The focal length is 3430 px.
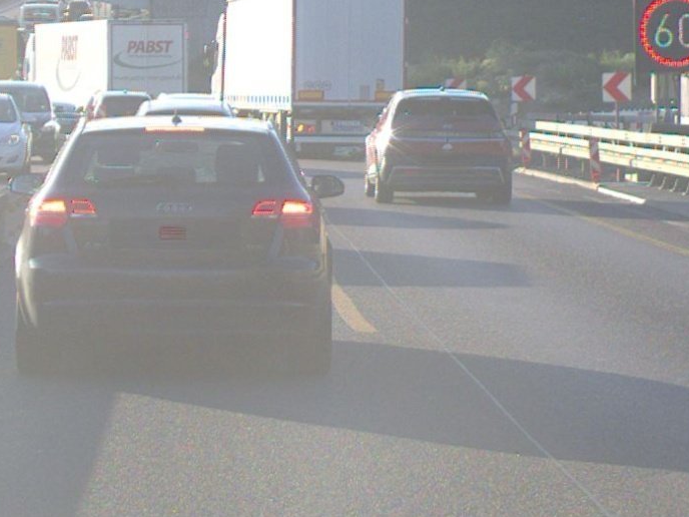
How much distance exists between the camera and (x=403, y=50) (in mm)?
74120

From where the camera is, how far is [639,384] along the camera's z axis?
18763 millimetres

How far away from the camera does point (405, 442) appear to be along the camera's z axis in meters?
15.5

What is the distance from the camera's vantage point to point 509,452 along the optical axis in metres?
15.1

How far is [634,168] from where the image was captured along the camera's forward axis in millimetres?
54645

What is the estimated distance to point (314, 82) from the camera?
242 feet

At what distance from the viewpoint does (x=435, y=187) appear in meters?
47.3

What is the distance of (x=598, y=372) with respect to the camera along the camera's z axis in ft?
63.6
